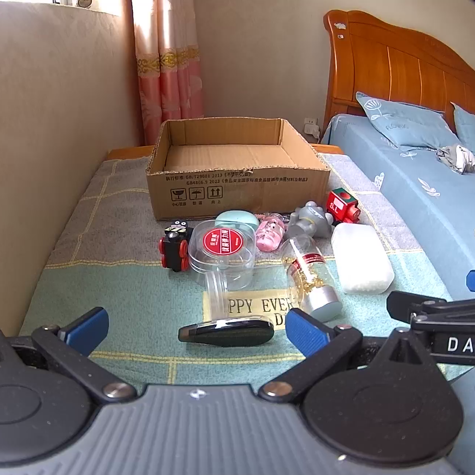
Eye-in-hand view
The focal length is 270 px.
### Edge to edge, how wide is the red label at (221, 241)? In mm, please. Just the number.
44

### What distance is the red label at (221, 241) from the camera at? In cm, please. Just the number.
30

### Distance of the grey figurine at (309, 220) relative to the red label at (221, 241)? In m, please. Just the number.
0.12

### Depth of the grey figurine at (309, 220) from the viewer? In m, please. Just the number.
0.33

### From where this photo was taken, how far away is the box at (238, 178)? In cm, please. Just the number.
35

